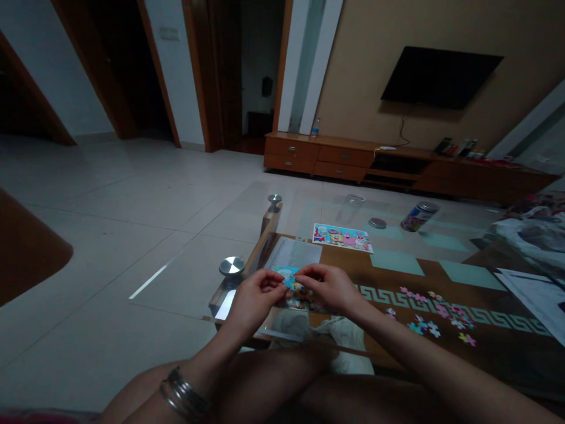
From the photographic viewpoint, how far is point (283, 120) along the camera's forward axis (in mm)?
1704

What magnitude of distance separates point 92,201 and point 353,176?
1.95 metres

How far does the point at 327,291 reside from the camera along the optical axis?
0.868 feet

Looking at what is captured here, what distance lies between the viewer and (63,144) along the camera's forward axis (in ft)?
5.31

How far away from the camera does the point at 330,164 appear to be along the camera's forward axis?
1664 mm

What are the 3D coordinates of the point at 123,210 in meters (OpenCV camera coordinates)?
(-0.921, -0.011, 1.096)

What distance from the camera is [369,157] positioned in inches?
63.25

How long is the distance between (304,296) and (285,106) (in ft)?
6.51

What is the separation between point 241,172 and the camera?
180.7cm

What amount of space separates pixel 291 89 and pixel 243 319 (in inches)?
80.67

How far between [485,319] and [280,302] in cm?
39.6

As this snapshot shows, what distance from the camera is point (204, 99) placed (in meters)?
1.85

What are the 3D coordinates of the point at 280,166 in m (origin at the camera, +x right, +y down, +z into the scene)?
(-0.014, -0.551, 1.663)

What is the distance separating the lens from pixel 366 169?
1.67m

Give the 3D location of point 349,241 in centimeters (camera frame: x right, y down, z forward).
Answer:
(18.2, 10.5, 49.1)

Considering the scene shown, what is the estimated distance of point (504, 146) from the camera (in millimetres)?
1535

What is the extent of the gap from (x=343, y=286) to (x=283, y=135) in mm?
1831

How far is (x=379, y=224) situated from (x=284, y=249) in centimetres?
40.5
